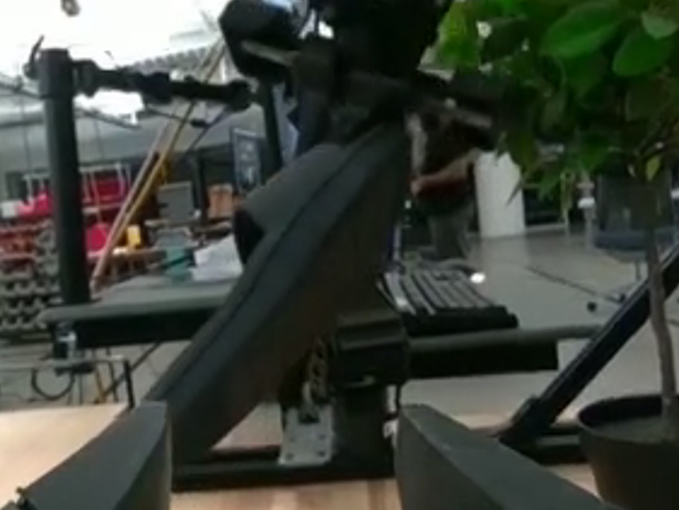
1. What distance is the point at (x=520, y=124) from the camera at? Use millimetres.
~580 millimetres
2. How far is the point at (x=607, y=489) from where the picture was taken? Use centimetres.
~59.9 centimetres
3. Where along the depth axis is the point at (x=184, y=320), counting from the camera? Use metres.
~1.188 metres
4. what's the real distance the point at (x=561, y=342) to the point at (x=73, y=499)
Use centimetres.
~110.7 centimetres
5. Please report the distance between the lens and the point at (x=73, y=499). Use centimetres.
~7.2 centimetres
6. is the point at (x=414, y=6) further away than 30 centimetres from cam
Yes
